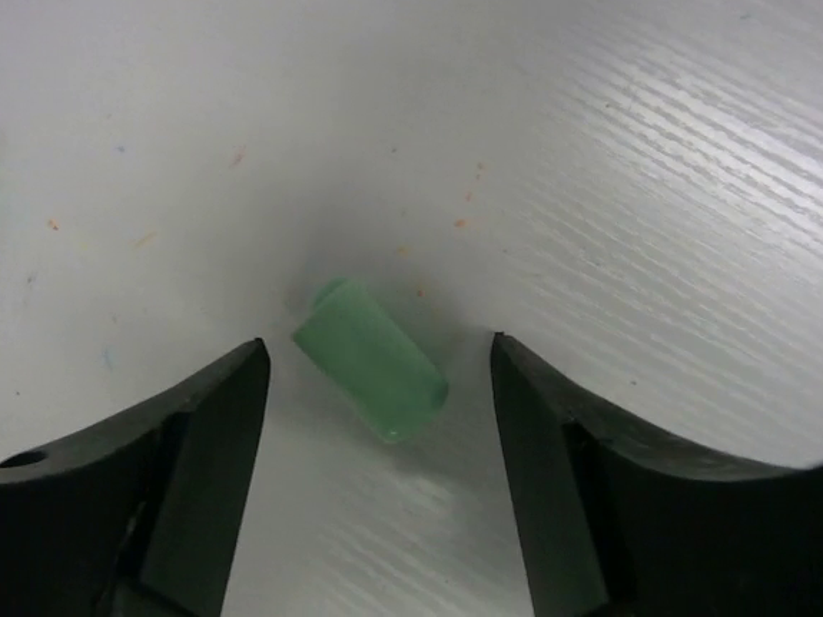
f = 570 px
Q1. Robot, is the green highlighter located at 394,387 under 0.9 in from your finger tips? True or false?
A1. True

